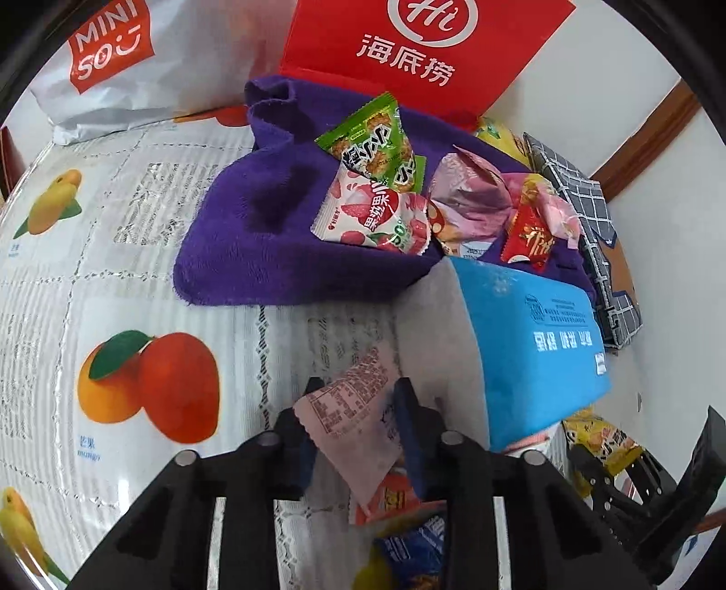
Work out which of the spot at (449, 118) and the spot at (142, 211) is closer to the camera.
The spot at (142, 211)
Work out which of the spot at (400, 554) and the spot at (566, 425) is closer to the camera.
The spot at (400, 554)
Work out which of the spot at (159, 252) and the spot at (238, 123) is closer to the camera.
The spot at (159, 252)
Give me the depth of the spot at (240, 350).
12 centimetres
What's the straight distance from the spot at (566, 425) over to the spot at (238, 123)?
39 centimetres
